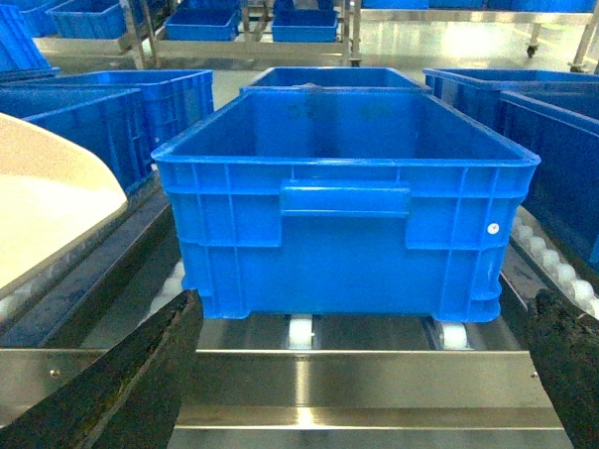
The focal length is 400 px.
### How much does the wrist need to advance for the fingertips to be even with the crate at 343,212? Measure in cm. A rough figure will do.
Estimated 20 cm.

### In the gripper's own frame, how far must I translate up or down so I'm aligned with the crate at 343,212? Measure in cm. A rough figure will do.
Move 9 cm down.

